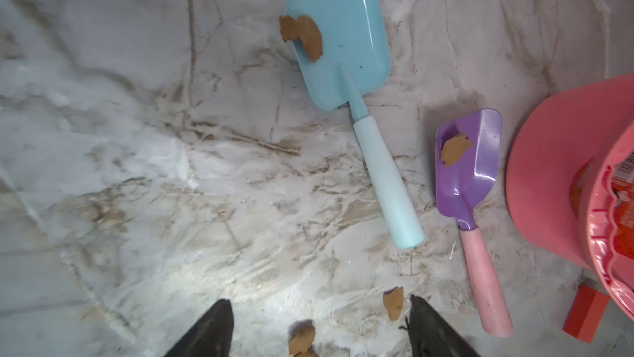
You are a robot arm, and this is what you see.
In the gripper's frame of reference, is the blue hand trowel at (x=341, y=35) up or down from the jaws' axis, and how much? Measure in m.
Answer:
0.097 m up
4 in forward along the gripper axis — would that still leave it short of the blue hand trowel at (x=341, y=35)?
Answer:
Yes
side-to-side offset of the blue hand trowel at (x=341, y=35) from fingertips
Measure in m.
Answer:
0.016 m right
